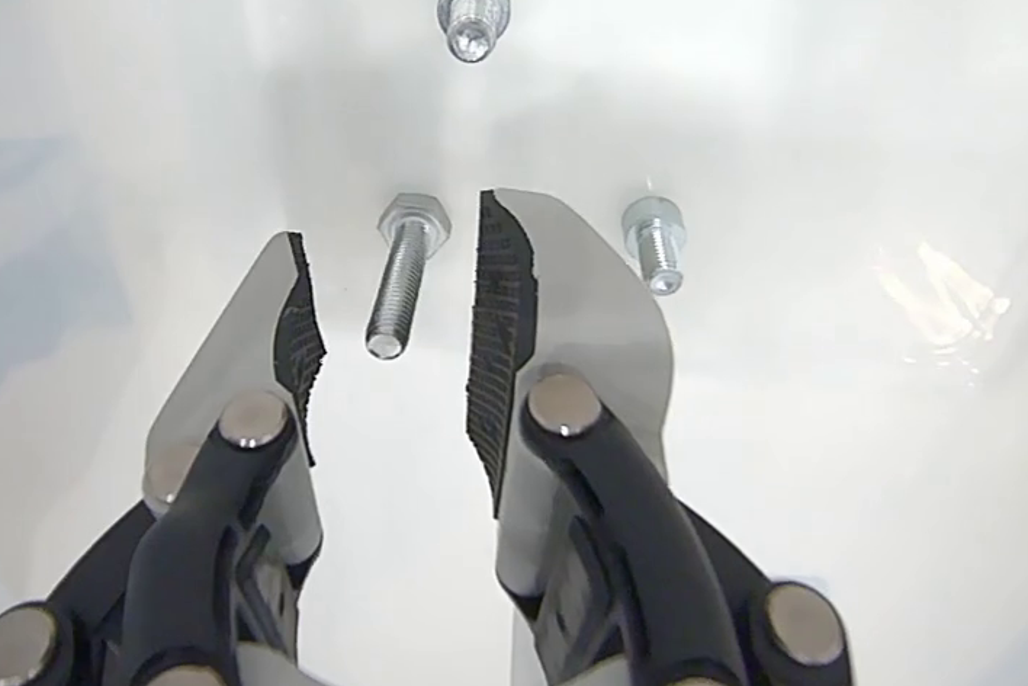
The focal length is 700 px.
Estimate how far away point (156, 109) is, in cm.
14.3
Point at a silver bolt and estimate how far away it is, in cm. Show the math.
Location: (476, 2)
Edges: (437, 14), (508, 14)
Span in pixels = 508 - 437 = 71 px
Real span ≈ 1.2 cm
Distance = focal length * real span / span in pixels = 700 * 1.2 / 71 = 11.8 cm
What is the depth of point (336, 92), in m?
0.137
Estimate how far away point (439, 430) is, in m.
0.193
